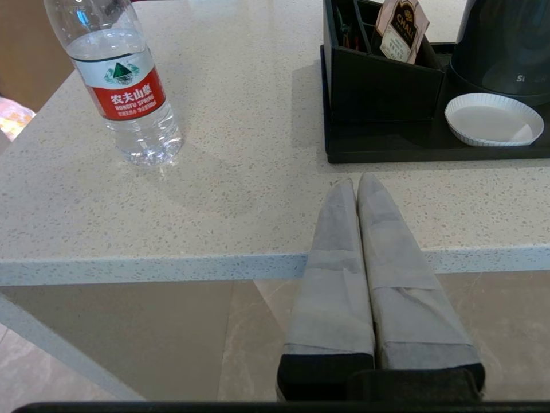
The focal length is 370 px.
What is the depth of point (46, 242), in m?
0.321
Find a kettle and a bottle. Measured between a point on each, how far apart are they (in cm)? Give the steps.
Kettle: pixel (520, 35), depth ≈ 39.3 cm
Bottle: pixel (95, 24), depth ≈ 27.4 cm
Gap in the image plane ≈ 38.4 cm
Depth gap = 39.3 - 27.4 = 11.9 cm
Straight-line distance = sqrt(gap in the image plane^2 + depth gap^2) = sqrt(38.4^2 + 11.9^2) = 40.2 cm
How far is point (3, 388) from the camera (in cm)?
108.5
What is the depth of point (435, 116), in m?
0.427
